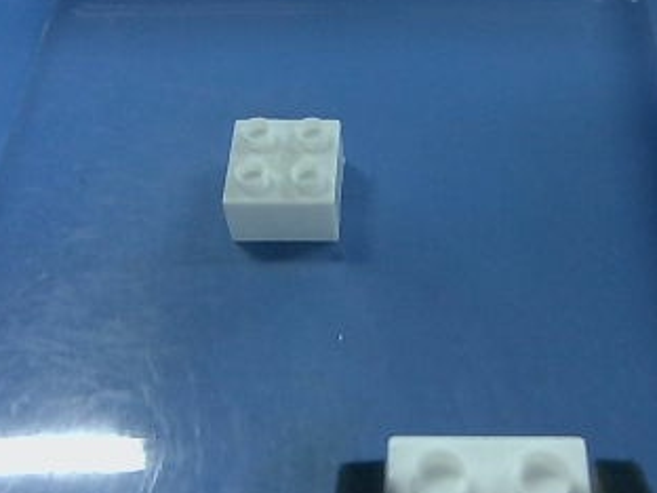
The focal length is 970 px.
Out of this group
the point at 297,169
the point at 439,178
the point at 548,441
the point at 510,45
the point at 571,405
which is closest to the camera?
the point at 548,441

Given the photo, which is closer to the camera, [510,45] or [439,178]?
[439,178]

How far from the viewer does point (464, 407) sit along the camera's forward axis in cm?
26.1

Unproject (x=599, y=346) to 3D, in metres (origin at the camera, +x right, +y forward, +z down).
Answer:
(0.075, 0.268, 0.028)

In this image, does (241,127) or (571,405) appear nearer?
(571,405)

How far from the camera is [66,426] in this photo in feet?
0.88

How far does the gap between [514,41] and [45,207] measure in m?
0.17

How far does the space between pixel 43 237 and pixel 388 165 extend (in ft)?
0.35

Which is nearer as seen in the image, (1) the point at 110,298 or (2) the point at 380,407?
(2) the point at 380,407

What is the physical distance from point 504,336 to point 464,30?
0.412 ft

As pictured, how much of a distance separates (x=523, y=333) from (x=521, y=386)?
0.053 ft

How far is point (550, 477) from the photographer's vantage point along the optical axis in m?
0.15

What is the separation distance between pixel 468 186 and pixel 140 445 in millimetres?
122

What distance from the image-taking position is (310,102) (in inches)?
12.99

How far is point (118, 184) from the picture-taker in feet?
1.03

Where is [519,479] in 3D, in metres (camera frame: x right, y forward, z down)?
(0.028, 0.146, 0.035)

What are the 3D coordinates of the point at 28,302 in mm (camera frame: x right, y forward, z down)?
(-86, 292, 16)

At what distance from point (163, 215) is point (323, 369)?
0.07 m

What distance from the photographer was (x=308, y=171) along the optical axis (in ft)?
0.93

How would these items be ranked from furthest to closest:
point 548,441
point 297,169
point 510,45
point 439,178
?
point 510,45 > point 439,178 > point 297,169 > point 548,441

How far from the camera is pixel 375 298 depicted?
0.928 feet

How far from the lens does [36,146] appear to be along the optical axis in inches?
12.89

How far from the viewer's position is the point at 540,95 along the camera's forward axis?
1.060ft
